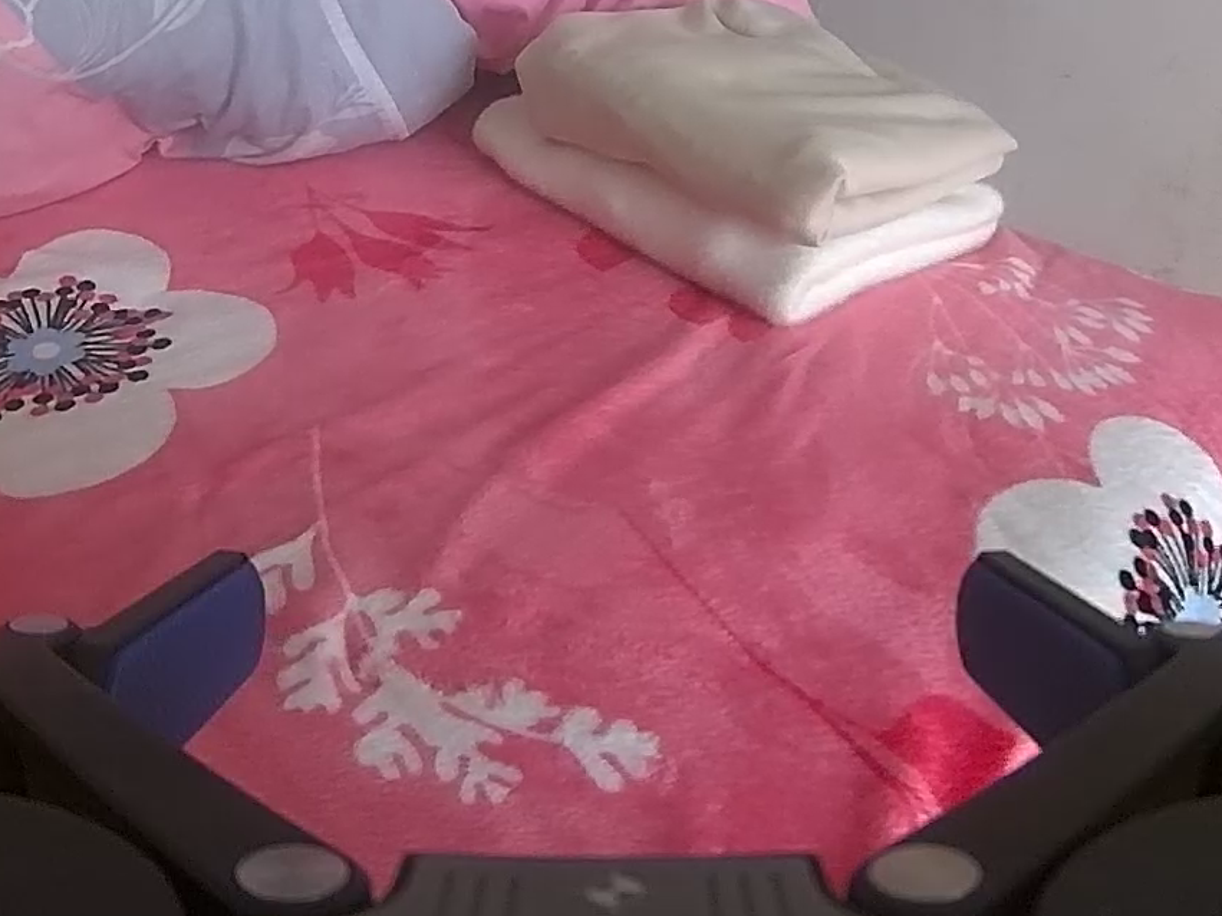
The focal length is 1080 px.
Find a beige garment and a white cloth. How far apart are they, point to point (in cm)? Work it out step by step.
Beige garment: pixel (733, 96), depth ≈ 60.7 cm
White cloth: pixel (781, 279), depth ≈ 57.8 cm
Gap across the image ≈ 10.8 cm
Depth gap = 60.7 − 57.8 = 2.9 cm
Straight-line distance = √(gap across the image² + depth gap²) = √(10.8² + 2.9²) = 11.2 cm
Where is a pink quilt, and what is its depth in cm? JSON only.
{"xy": [613, 563], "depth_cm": 40.9}
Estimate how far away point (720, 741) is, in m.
0.335
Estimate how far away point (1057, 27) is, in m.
1.397
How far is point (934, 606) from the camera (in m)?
0.397
